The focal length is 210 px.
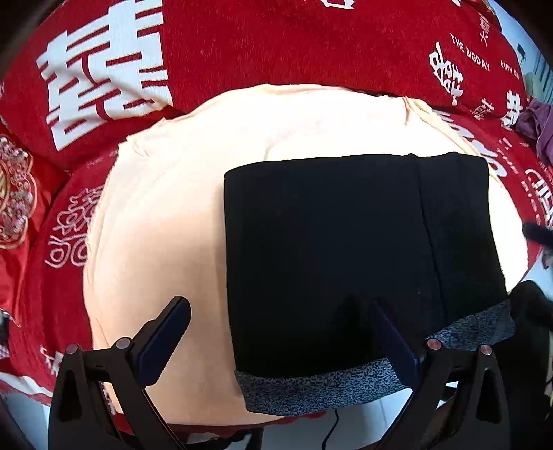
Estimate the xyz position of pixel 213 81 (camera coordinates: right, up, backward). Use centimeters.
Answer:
(-12.4, 29.4, -31.2)

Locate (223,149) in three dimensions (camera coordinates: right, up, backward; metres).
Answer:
(-0.080, 0.128, -0.287)

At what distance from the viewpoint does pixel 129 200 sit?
25.1 cm

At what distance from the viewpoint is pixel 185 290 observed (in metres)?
0.190

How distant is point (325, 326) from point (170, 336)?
0.086 m

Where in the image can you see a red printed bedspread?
(277, 52)

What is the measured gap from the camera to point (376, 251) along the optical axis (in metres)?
0.133

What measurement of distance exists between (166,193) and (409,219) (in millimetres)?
278

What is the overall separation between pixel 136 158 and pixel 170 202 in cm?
15.8

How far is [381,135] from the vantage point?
287mm

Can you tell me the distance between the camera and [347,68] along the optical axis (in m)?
0.313

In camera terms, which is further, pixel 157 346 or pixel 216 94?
pixel 216 94

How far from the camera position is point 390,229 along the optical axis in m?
0.139

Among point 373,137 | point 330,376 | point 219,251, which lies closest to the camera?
point 330,376

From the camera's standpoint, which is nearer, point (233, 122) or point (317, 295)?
point (317, 295)

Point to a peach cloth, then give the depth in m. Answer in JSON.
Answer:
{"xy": [156, 225], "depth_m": 0.227}

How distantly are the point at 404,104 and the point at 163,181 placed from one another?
1.618 feet

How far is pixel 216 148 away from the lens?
289 mm

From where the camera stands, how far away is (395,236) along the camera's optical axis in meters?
0.137
